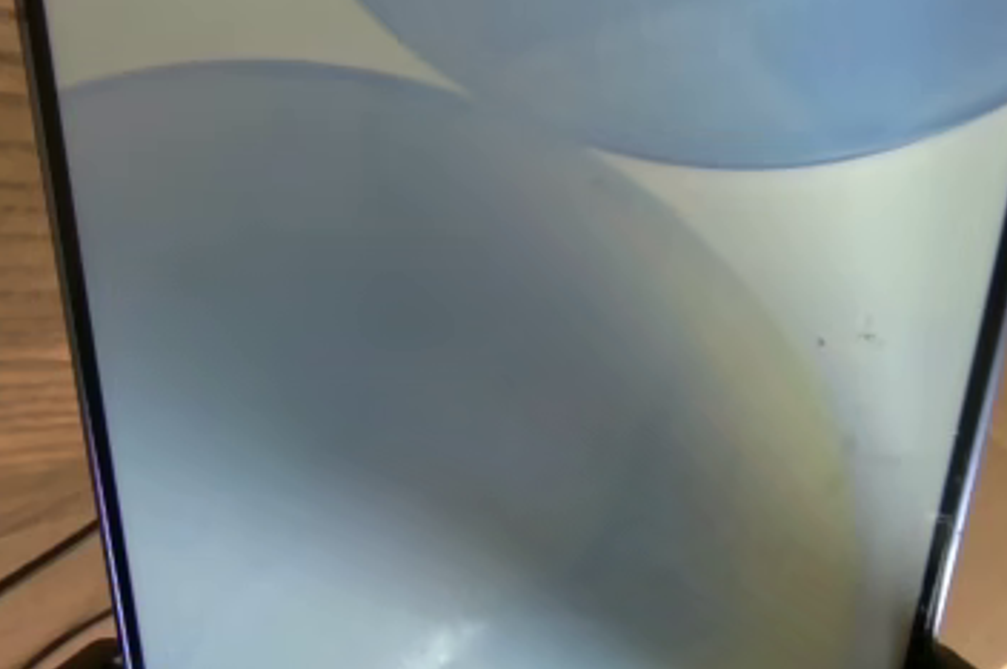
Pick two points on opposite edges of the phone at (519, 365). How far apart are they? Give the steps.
True span ~ 7.2 cm
Opposite edges: (78, 365), (994, 365)
Span in the image = 994 - 78 = 916 px
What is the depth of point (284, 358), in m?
0.07
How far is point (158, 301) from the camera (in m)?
0.07
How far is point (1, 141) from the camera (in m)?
0.17
